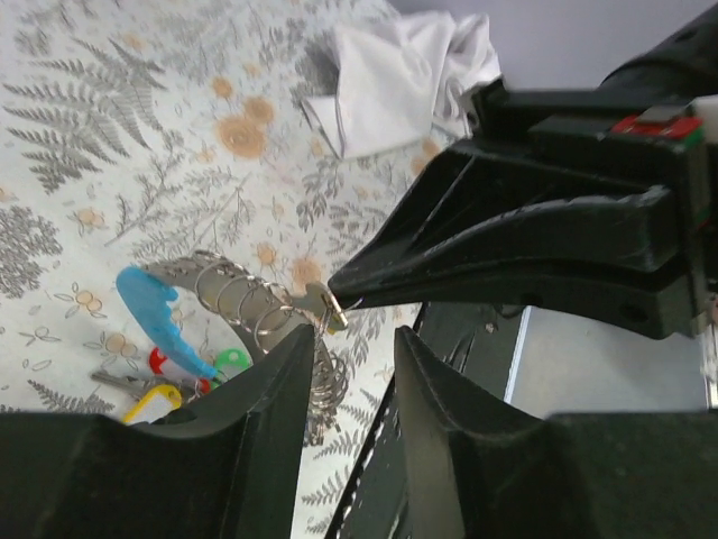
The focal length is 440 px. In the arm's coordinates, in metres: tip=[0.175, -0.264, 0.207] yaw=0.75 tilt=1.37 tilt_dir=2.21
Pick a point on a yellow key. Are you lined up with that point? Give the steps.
Yellow key: at (163, 399)
Spot straight below the gripper: (212, 410)
Offset right in the picture ≈ -0.034 m
Offset up in the picture ≈ 0.003 m
Picture right, in the arm's axes = (cos(yaw), sin(yaw)) = (cos(0.75), sin(0.75)) = (0.732, 0.682)
Picture up, in the arm's axes = (-sin(yaw), cos(yaw)) = (-0.682, 0.732)
Move = offset right * picture right + offset up * picture up = -0.034 * (0.732, 0.682) + 0.003 * (-0.682, 0.732) = (-0.027, -0.021) m
Goal = tip + move = (0.175, -0.264) + (-0.027, -0.021) = (0.148, -0.285) m
Length of the move = sqrt((-0.027)^2 + (-0.021)^2) = 0.034 m
Lined up (within 0.02 m)? 0.034 >= 0.02, so no
